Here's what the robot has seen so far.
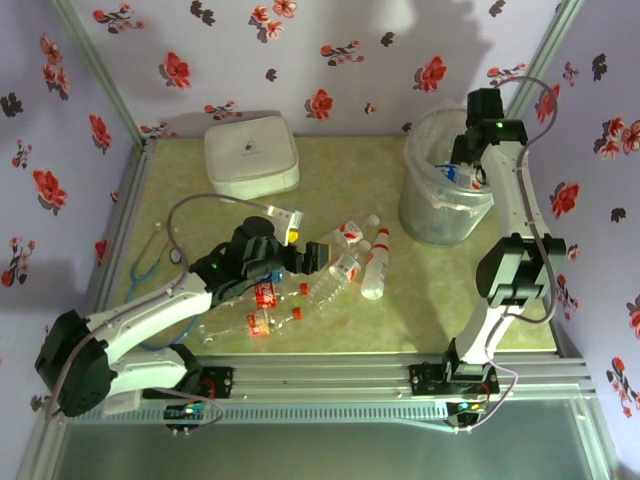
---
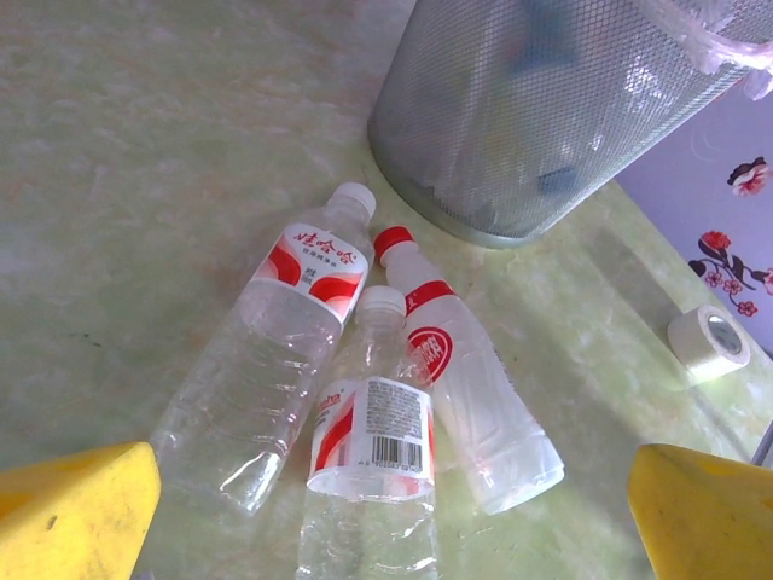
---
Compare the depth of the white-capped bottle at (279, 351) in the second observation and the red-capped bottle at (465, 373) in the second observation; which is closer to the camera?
the white-capped bottle
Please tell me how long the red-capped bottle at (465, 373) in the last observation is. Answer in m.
0.203m
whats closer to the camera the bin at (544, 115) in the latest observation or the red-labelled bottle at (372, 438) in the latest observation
the red-labelled bottle
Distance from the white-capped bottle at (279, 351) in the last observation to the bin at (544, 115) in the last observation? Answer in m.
0.232m
